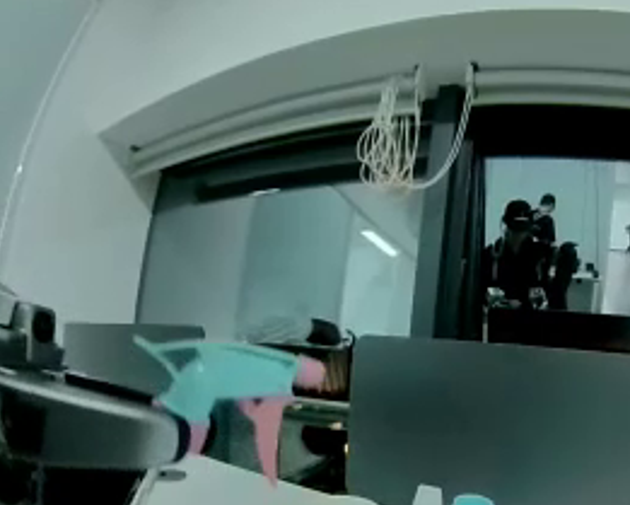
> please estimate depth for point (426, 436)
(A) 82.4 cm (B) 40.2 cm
B
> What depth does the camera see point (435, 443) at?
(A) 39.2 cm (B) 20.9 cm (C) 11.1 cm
A
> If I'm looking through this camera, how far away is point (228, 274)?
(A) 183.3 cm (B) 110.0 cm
A
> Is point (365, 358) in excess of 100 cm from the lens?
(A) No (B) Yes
A
